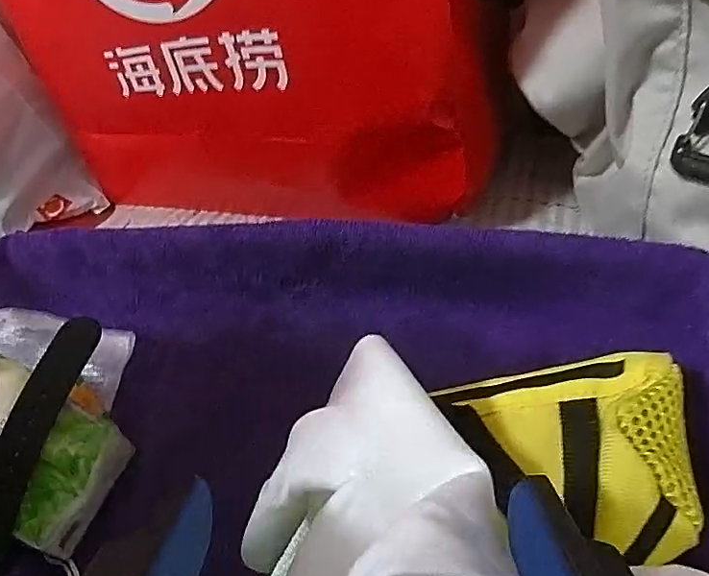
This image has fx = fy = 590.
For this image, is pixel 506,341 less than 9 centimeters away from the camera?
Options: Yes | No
No
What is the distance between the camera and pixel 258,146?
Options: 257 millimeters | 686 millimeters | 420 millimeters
257 millimeters
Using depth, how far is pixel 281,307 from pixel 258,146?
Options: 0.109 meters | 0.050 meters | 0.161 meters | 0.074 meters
0.074 meters
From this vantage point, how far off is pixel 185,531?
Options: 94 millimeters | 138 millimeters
94 millimeters
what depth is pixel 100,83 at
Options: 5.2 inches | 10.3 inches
10.3 inches
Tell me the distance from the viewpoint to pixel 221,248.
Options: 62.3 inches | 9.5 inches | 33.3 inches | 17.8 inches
9.5 inches
